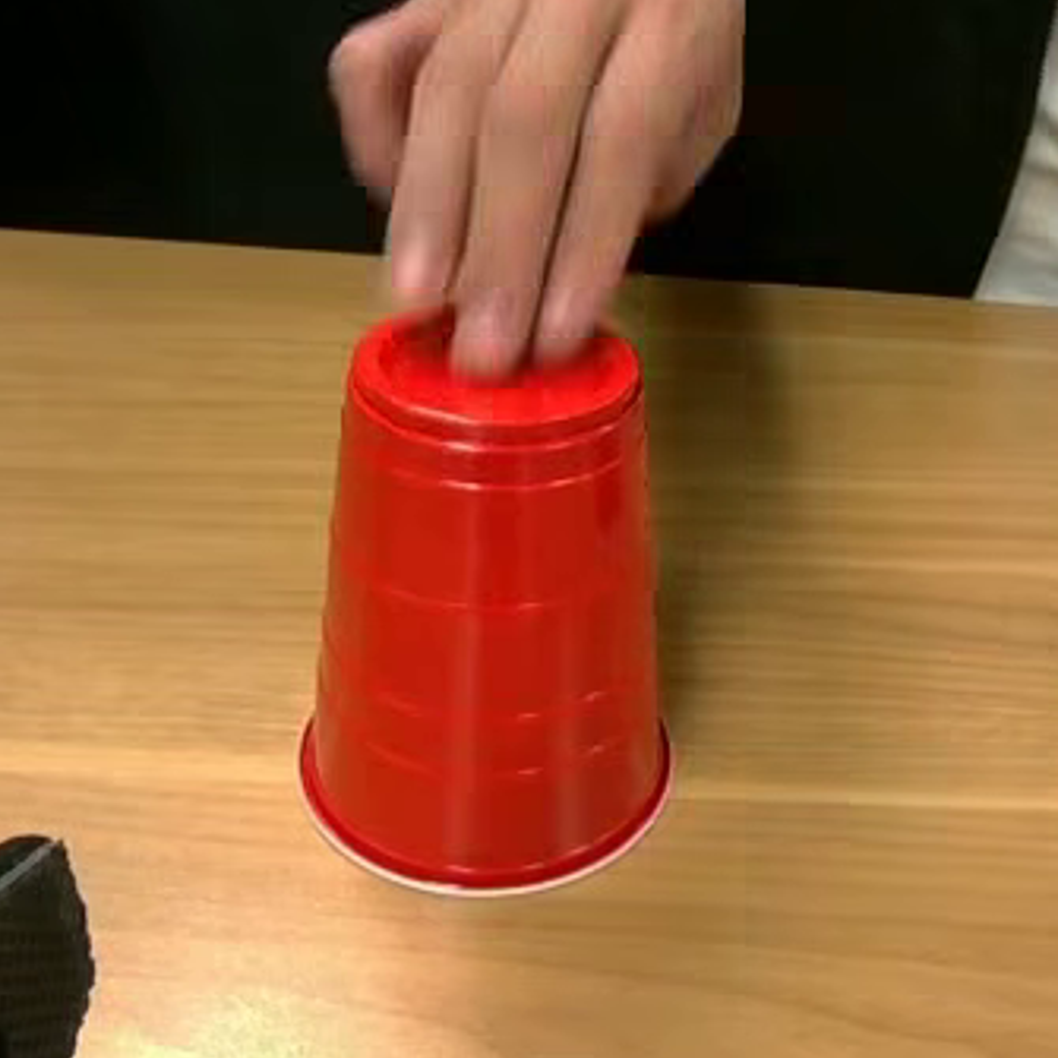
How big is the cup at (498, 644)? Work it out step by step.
Actual size ≈ 11.9 cm
Edge pixels: (471, 891), (529, 369)
Size in pixels = √((529 - 471)² + (891 - 369)²) = 525 px
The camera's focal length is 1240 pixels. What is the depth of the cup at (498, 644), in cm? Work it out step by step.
Distance = focal length × actual size / size in pixels = 1240 × 11.9 / 525 = 28.1 cm
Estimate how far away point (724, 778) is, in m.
0.321
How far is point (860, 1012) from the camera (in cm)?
26.4
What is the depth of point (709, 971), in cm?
27.0
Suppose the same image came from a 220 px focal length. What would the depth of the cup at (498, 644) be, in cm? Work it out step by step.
Distance = focal length × actual size / size in pixels = 220 × 11.9 / 525 = 5.0 cm
